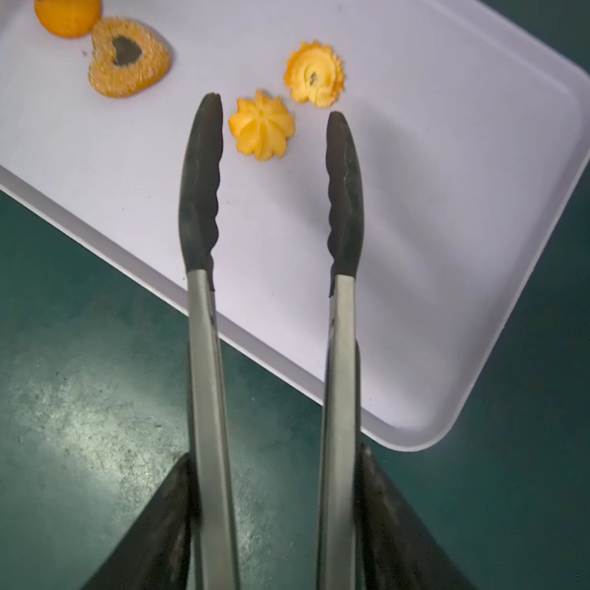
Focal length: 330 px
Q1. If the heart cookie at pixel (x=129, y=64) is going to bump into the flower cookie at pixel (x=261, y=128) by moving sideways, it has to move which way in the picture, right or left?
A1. right

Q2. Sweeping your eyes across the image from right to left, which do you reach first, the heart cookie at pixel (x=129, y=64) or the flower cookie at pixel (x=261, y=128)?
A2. the flower cookie

